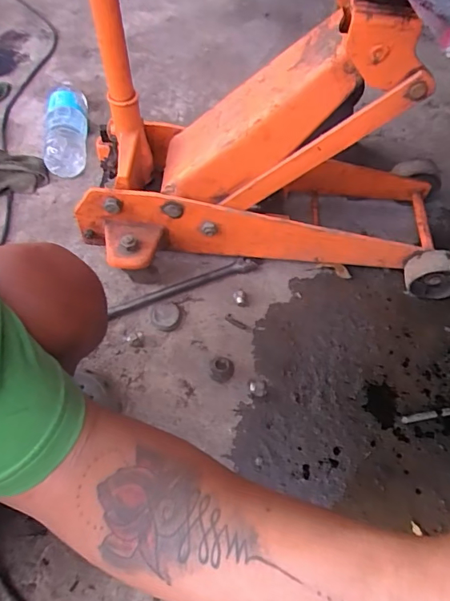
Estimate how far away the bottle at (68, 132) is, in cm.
94.2
